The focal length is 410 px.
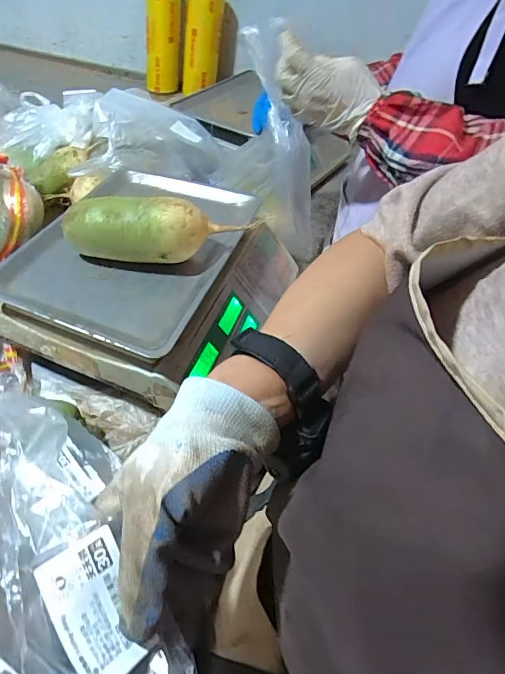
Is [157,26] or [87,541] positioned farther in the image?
[157,26]

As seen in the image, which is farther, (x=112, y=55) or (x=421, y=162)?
(x=112, y=55)

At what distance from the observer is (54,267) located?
471 mm

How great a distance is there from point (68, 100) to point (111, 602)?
0.883 m

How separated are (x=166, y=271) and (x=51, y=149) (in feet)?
1.529

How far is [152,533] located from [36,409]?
26.2 centimetres

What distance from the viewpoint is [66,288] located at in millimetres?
451

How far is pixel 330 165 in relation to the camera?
984 millimetres

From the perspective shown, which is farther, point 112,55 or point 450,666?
point 112,55

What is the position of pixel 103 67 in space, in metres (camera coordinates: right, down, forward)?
(-0.542, -0.975, 1.331)

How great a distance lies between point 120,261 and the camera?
1.591 ft

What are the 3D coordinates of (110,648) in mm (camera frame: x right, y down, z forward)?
(-69, 144, 196)

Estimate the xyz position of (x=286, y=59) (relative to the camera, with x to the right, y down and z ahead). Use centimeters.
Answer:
(3.4, -32.8, 47.7)

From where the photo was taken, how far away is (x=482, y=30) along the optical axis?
488 millimetres

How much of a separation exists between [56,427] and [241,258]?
324 millimetres

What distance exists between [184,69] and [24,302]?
1.102 meters

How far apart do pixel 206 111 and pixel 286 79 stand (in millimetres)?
435

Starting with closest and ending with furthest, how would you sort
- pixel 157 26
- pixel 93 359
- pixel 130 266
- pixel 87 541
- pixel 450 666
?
pixel 450 666 < pixel 87 541 < pixel 93 359 < pixel 130 266 < pixel 157 26

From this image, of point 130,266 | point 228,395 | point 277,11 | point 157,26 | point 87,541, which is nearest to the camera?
point 87,541

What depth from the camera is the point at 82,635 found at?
0.629ft

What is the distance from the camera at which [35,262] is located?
47.0 cm

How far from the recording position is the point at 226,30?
1.076m

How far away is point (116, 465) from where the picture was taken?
36.8 cm
